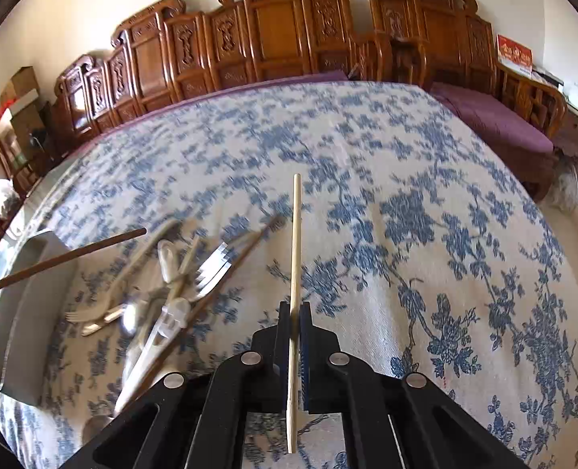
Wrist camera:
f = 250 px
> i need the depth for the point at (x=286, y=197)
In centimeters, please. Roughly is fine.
I'd say 23 centimetres.
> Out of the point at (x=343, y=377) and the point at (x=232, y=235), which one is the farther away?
The point at (x=232, y=235), I'd say.
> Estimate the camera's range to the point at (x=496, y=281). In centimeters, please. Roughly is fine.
14 centimetres.
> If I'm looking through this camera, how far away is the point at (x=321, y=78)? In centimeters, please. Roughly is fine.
Close to 91 centimetres.
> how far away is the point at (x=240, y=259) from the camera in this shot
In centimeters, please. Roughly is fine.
19 centimetres or so.
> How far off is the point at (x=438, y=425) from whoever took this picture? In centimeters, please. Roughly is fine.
Somewhere near 4 centimetres.
